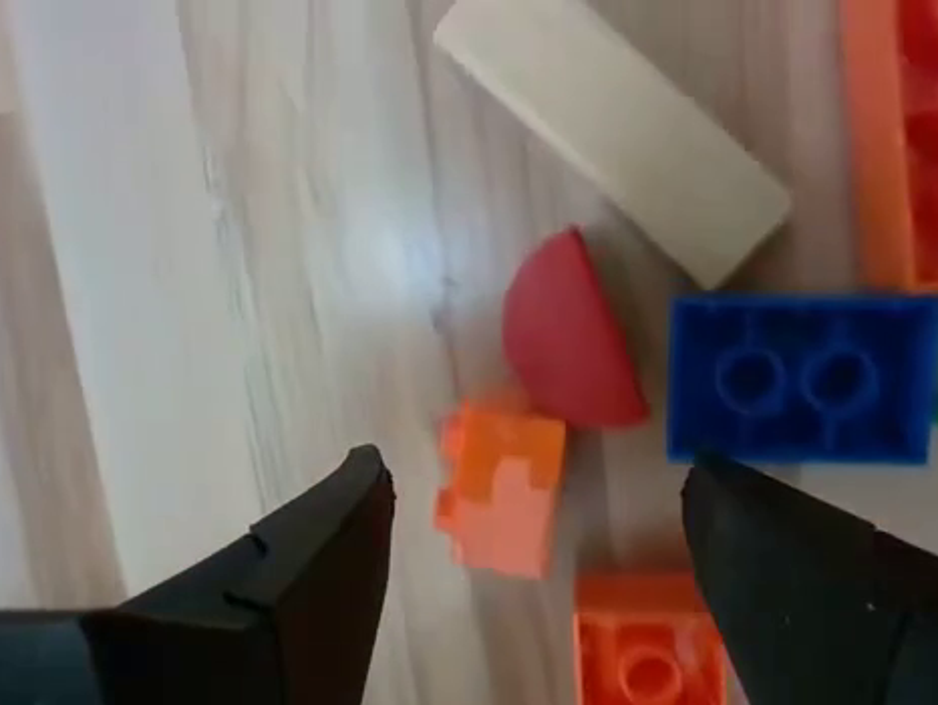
Input: Slicing the image top to bottom at a point between the blue brick at pixel (806, 377) and the red half-round, would the red half-round be in the left or right half?
Output: left
Input: If the blue brick at pixel (806, 377) were pushed a little toward the left edge of the frame, would it get farther from the centre?
Output: no
